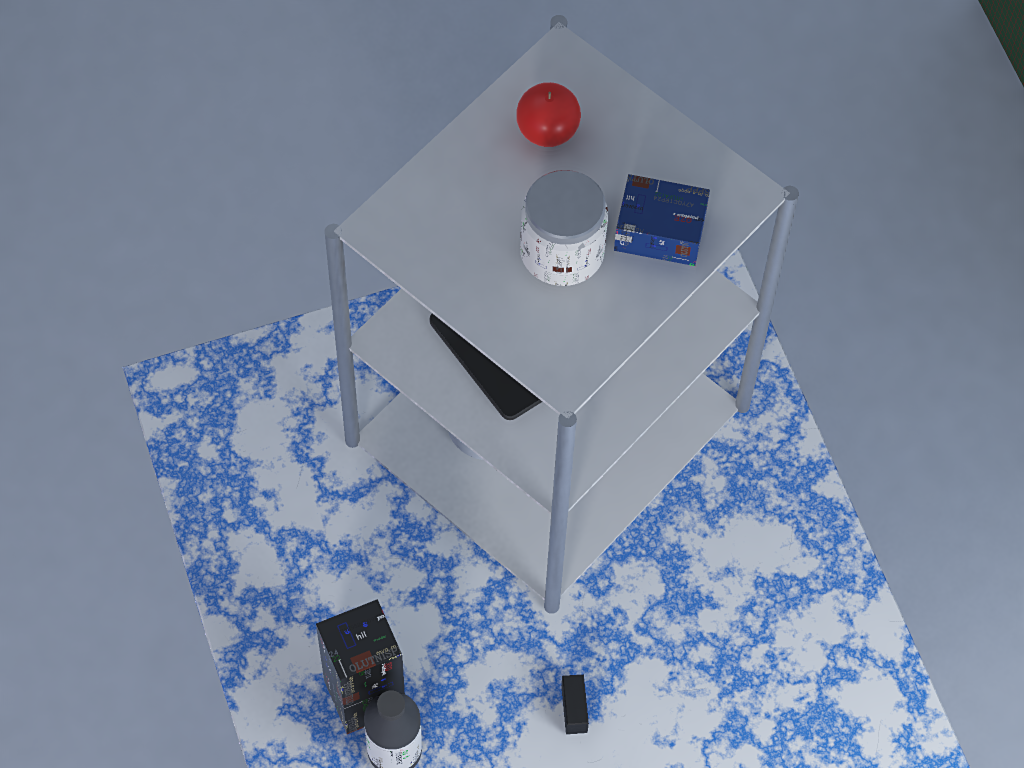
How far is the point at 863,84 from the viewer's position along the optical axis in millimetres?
3989

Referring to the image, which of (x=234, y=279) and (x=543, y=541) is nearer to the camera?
(x=543, y=541)

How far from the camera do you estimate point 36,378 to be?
12.224 ft

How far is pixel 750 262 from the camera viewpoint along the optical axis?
3.837 m

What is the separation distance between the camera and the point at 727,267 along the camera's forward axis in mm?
3119

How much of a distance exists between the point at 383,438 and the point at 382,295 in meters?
0.200

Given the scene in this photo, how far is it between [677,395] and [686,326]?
0.288ft

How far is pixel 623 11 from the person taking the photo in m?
4.045

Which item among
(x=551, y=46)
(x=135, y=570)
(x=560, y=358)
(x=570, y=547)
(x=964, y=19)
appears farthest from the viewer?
(x=964, y=19)

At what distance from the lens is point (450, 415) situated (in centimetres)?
273.7

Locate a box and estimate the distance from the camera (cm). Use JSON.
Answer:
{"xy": [359, 661], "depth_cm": 268.1}

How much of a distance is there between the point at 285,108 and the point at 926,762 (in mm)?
1643

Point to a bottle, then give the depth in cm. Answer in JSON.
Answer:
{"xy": [393, 731], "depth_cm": 270.6}

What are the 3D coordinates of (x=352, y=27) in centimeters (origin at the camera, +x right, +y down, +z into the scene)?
(-25.8, -57.7, 402.2)

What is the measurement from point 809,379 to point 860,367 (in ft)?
0.266

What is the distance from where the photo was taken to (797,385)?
304.5 cm

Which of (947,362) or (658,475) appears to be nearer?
(658,475)

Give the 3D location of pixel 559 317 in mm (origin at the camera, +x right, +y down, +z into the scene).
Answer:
(48, -67, 2514)

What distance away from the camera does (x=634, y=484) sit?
9.762ft
